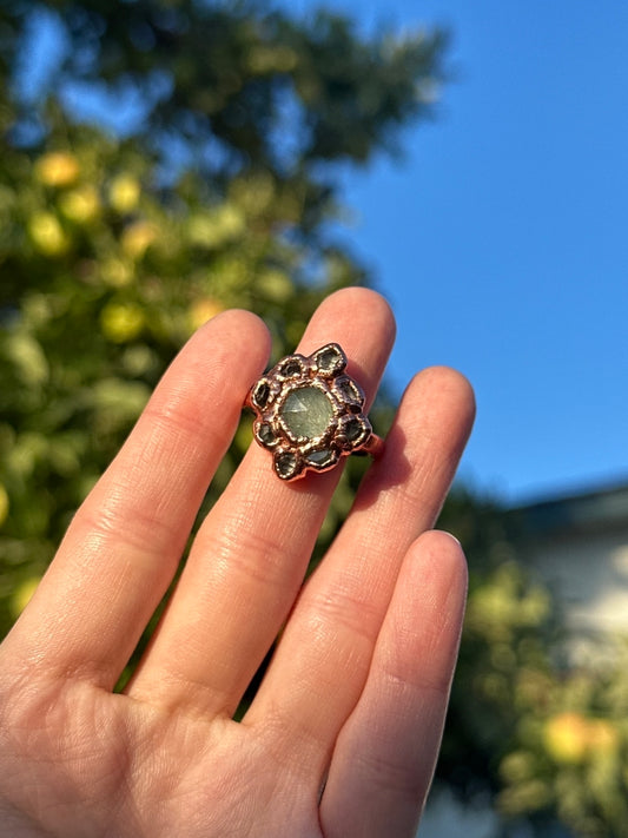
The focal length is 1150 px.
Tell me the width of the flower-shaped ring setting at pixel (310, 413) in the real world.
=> Approx. 2.0 cm
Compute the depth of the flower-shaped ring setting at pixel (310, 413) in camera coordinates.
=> Approx. 21.0 cm
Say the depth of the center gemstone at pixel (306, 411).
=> Approx. 21.1 cm
